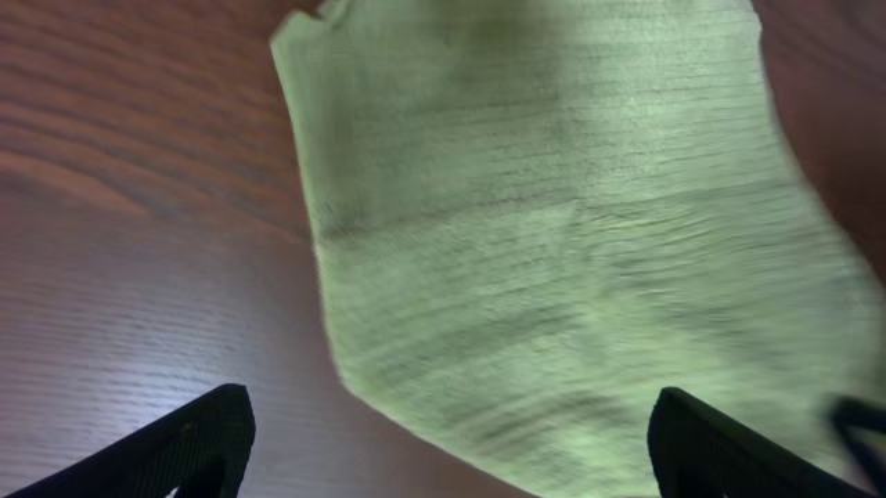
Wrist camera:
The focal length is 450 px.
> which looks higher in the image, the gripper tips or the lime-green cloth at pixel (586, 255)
the lime-green cloth at pixel (586, 255)
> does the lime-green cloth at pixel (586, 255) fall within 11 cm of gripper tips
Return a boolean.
false
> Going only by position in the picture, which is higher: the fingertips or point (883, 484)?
the fingertips
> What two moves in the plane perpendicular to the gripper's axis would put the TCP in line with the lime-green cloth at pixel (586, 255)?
right: 8.5 cm, down: 5.1 cm
